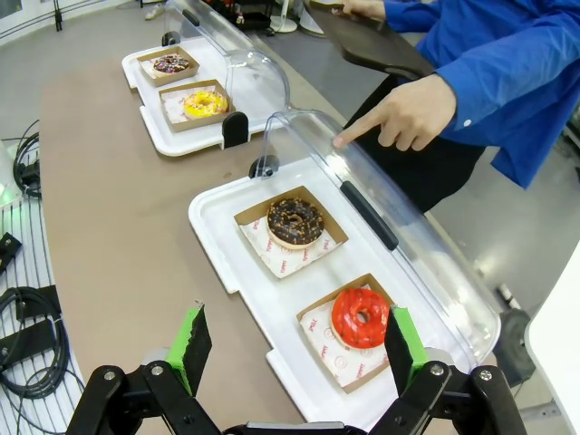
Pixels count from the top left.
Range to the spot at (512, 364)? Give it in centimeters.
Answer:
I'd estimate 101.0 cm.
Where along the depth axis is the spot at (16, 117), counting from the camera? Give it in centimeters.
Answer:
About 171.4 cm.
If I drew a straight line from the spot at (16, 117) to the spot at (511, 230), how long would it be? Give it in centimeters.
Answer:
They're about 368.1 cm apart.
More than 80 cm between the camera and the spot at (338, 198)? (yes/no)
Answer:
no
